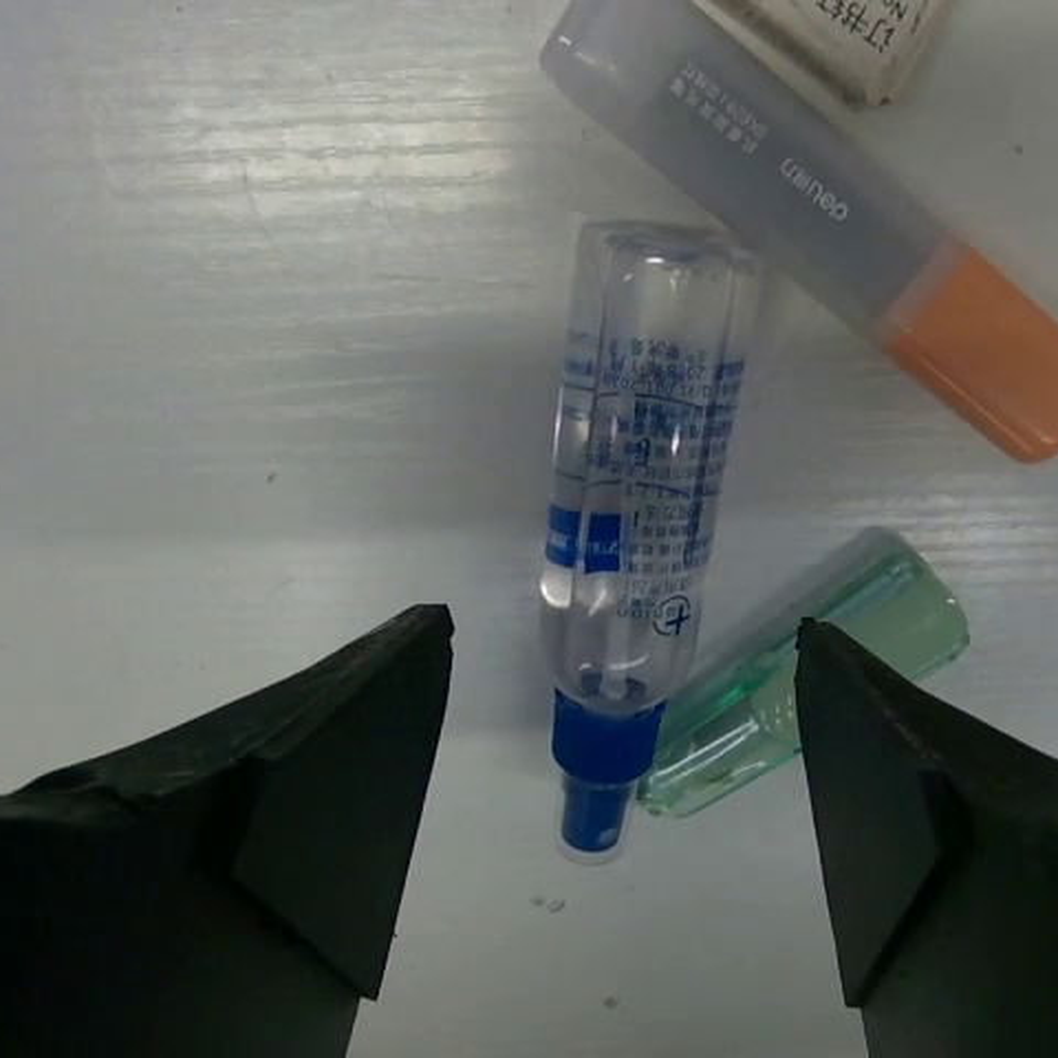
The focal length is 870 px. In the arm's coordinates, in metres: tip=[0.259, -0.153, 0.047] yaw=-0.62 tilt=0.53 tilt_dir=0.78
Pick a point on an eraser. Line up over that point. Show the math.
Eraser: pixel (829, 34)
Going straight down, the gripper lands at: (614, 609)
Gap right in the picture ≈ 0.035 m
Gap up in the picture ≈ 0.095 m
Picture right, in the arm's axes = (cos(yaw), sin(yaw)) = (cos(-0.62), sin(-0.62)) = (0.814, -0.581)
Picture up, in the arm's axes = (-sin(yaw), cos(yaw)) = (0.581, 0.814)
Move = gap right × picture right + gap up × picture up = 0.035 × (0.814, -0.581) + 0.095 × (0.581, 0.814) = (0.084, 0.057) m
Target = tip + move = (0.259, -0.153) + (0.084, 0.057) = (0.343, -0.096) m
Length of the move = √(0.084² + 0.057²) = 0.102 m
Lined up already (within 0.02 m)? 0.102 ≥ 0.02, so no
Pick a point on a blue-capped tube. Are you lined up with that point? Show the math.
Blue-capped tube: pixel (642, 486)
Going straight down, the gripper lands at: (614, 609)
Gap right in the picture ≈ 0.005 m
Gap up in the picture ≈ 0.023 m
Picture right, in the arm's axes = (cos(yaw), sin(yaw)) = (cos(-0.62), sin(-0.62)) = (0.814, -0.581)
Picture up, in the arm's axes = (-sin(yaw), cos(yaw)) = (0.581, 0.814)
Move = gap right × picture right + gap up × picture up = 0.005 × (0.814, -0.581) + 0.023 × (0.581, 0.814) = (0.017, 0.016) m
Target = tip + move = (0.259, -0.153) + (0.017, 0.016) = (0.276, -0.137) m
Length of the move = √(0.017² + 0.016²) = 0.023 m
Lined up (within 0.02 m)? 0.023 ≥ 0.02, so no
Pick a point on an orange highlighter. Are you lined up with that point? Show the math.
Orange highlighter: pixel (873, 243)
Going straight down, the gripper lands at: (614, 609)
Gap right in the picture ≈ 0.046 m
Gap up in the picture ≈ 0.063 m
Picture right, in the arm's axes = (cos(yaw), sin(yaw)) = (cos(-0.62), sin(-0.62)) = (0.814, -0.581)
Picture up, in the arm's axes = (-sin(yaw), cos(yaw)) = (0.581, 0.814)
Move = gap right × picture right + gap up × picture up = 0.046 × (0.814, -0.581) + 0.063 × (0.581, 0.814) = (0.074, 0.025) m
Target = tip + move = (0.259, -0.153) + (0.074, 0.025) = (0.333, -0.128) m
Length of the move = √(0.074² + 0.025²) = 0.078 m
Lined up (within 0.02 m)? 0.078 ≥ 0.02, so no
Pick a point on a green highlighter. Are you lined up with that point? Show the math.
Green highlighter: pixel (746, 719)
Going straight down, the gripper lands at: (614, 609)
Gap right in the picture ≈ 0.030 m
Gap up in the picture ≈ -0.038 m
Picture right, in the arm's axes = (cos(yaw), sin(yaw)) = (cos(-0.62), sin(-0.62)) = (0.814, -0.581)
Picture up, in the arm's axes = (-sin(yaw), cos(yaw)) = (0.581, 0.814)
Move = gap right × picture right + gap up × picture up = 0.030 × (0.814, -0.581) + (-0.038) × (0.581, 0.814) = (0.002, -0.048) m
Target = tip + move = (0.259, -0.153) + (0.002, -0.048) = (0.261, -0.201) m
Length of the move = √(0.002² + (-0.048)²) = 0.048 m
Lined up (within 0.02 m)? 0.048 ≥ 0.02, so no
